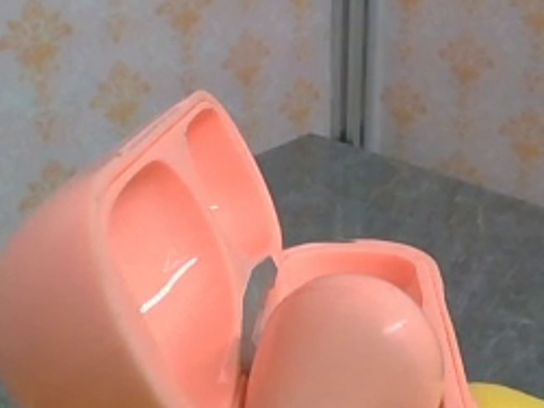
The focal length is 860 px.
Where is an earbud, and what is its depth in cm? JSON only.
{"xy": [343, 389], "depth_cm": 6.1}
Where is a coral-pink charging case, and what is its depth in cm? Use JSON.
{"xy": [118, 287], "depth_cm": 5.3}
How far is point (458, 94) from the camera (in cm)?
83.4
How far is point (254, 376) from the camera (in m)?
0.07
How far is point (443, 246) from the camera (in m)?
0.66
